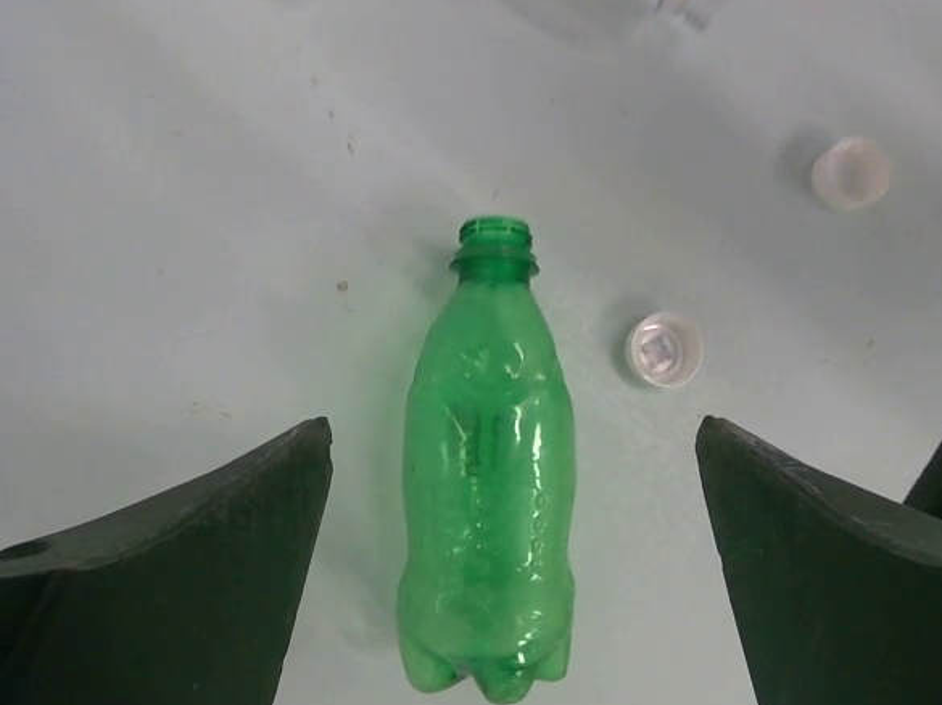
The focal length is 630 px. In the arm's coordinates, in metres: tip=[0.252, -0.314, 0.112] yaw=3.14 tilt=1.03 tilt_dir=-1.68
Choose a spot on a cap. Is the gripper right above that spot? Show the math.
Cap: at (664, 343)
Where the gripper would land: (488, 438)
Error right in the image ≈ 0.080 m
Error up in the image ≈ 0.040 m
Image right, in the arm's axes = (cos(yaw), sin(yaw)) = (cos(3.14), sin(3.14)) = (-1.000, 0.002)
Image up, in the arm's axes = (-sin(yaw), cos(yaw)) = (-0.002, -1.000)
Move = error right * image right + error up * image up = 0.080 * (-1.000, 0.002) + 0.040 * (-0.002, -1.000) = (-0.080, -0.040) m
New position = tip + move = (0.252, -0.314) + (-0.080, -0.040) = (0.172, -0.354) m
Distance to move = sqrt((-0.080)^2 + (-0.040)^2) = 0.089 m
Lined up (within 0.02 m)? 0.089 >= 0.02, so no
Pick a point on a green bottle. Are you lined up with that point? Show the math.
Green bottle: at (485, 597)
Where the gripper would land: (488, 438)
Error right in the image ≈ -0.001 m
Error up in the image ≈ -0.049 m
Image right, in the arm's axes = (cos(yaw), sin(yaw)) = (cos(3.14), sin(3.14)) = (-1.000, 0.002)
Image up, in the arm's axes = (-sin(yaw), cos(yaw)) = (-0.002, -1.000)
Move = error right * image right + error up * image up = -0.001 * (-1.000, 0.002) + (-0.049) * (-0.002, -1.000) = (0.001, 0.049) m
New position = tip + move = (0.252, -0.314) + (0.001, 0.049) = (0.253, -0.265) m
Distance to move = sqrt(0.001^2 + 0.049^2) = 0.049 m
Lined up (within 0.02 m)? 0.049 >= 0.02, so no
